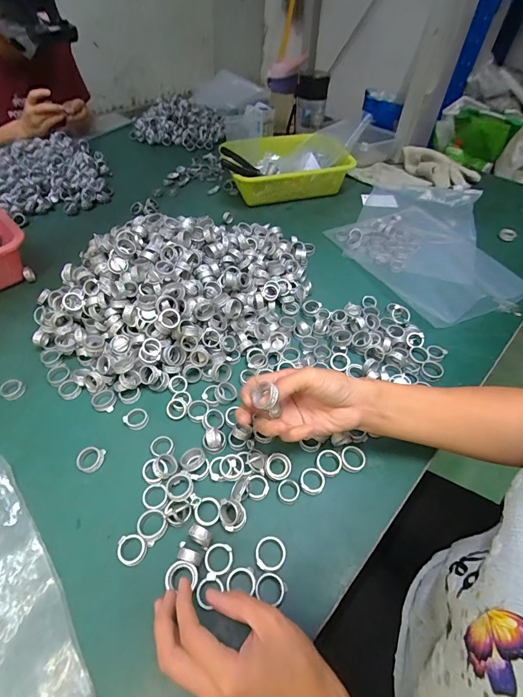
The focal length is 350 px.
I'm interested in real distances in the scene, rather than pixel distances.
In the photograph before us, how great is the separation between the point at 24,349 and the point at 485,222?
2.701ft

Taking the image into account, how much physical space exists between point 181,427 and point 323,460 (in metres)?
0.170

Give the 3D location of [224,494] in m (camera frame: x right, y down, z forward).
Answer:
(-0.039, 0.154, 0.369)

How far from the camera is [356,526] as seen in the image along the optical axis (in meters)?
0.349

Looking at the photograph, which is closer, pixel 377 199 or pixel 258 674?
pixel 258 674

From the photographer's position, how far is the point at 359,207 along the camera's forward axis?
779 mm

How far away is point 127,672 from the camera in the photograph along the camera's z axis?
0.910 ft

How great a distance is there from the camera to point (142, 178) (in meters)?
0.939

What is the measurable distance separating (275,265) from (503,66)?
5.489 feet

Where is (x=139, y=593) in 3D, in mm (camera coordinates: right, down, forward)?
(-108, 218, 312)

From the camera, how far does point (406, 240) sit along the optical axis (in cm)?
65.7

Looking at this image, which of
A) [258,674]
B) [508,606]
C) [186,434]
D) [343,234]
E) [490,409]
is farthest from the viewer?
[343,234]

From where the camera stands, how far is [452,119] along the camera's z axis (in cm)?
155.7

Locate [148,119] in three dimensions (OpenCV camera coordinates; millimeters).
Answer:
(-329, -665, 1016)

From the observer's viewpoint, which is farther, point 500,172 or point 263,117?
point 500,172

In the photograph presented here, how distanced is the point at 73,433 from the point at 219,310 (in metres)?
0.234

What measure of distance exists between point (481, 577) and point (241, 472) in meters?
0.220

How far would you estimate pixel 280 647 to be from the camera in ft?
0.814

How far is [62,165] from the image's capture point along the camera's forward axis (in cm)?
82.8

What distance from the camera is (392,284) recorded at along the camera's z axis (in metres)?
0.566

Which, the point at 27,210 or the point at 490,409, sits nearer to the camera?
the point at 490,409

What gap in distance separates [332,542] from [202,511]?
0.131m

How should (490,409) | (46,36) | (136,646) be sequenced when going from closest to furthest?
(136,646)
(490,409)
(46,36)
